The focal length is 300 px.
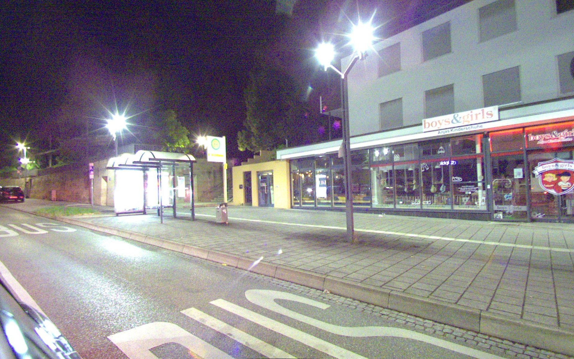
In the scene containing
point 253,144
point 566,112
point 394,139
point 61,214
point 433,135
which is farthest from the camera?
point 253,144

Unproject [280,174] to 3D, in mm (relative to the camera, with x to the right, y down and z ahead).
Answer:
(-139, -218, 17270)

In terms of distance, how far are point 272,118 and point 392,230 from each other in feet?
80.7

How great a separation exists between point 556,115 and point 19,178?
51210 millimetres

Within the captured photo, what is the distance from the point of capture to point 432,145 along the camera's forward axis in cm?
1171

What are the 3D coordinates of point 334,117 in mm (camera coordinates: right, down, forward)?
(4401, -4938, 24991)

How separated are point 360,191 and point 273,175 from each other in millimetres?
5126

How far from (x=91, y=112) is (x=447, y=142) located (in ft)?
196

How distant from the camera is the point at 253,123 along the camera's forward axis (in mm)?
32629

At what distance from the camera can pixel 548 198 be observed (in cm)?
1138

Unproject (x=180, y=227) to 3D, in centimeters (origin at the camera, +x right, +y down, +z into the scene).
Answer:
(-357, 165, 1041)

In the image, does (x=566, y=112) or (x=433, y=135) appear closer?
(x=566, y=112)

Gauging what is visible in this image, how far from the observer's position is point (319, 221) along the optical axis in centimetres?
1113

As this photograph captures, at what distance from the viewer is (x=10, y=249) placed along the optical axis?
7018 millimetres

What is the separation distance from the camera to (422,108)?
14.9 m

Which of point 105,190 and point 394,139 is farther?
point 105,190

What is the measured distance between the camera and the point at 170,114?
32.5 meters

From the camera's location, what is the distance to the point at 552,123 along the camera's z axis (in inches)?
362

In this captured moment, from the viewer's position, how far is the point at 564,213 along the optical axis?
1085cm

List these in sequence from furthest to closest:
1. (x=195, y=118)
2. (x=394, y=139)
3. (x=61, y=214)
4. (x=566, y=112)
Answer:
1. (x=195, y=118)
2. (x=61, y=214)
3. (x=394, y=139)
4. (x=566, y=112)

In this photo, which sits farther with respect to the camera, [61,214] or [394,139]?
[61,214]

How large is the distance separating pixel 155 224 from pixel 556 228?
1248cm

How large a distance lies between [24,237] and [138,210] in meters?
6.21
